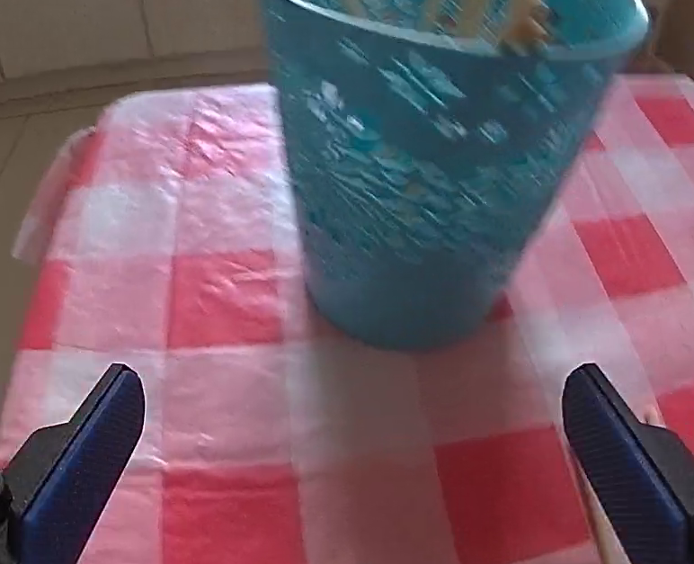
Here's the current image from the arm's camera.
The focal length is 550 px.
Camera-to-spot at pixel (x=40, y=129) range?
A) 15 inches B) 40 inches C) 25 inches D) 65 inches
B) 40 inches
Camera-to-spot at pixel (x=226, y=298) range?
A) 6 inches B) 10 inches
B) 10 inches
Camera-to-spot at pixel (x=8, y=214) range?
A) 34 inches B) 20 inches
A) 34 inches
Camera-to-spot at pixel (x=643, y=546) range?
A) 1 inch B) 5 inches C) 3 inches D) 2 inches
C) 3 inches
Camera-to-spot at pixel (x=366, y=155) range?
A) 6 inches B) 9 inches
A) 6 inches
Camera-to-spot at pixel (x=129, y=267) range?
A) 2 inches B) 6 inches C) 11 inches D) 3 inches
C) 11 inches
